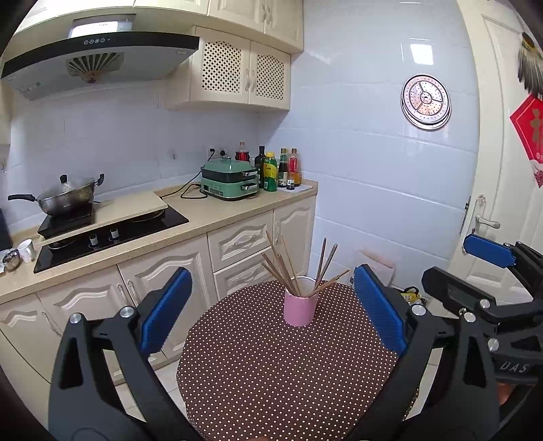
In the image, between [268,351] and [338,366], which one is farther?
[268,351]

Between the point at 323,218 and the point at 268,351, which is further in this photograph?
the point at 323,218

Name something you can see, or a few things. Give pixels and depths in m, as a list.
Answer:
- pink cup (300,310): 0.439 m
- small table (272,373): 0.331 m

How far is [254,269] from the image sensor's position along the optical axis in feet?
3.642

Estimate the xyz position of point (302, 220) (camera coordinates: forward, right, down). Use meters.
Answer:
(1.338, 0.188, 0.061)

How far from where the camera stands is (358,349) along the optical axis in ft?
1.233

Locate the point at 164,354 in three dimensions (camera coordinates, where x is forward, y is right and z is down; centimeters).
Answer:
(78.3, -56.3, 74.3)

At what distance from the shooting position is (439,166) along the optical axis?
0.786m

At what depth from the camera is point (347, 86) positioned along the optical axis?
1.010 metres

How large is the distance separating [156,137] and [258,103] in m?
0.639

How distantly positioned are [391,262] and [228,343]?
106.5 cm

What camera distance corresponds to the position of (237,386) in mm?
298

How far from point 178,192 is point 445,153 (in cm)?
151.5

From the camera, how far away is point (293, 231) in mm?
1292

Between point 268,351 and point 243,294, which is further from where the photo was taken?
point 243,294

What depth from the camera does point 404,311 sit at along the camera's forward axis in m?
0.064

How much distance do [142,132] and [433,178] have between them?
1594mm

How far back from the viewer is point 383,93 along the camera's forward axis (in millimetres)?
880
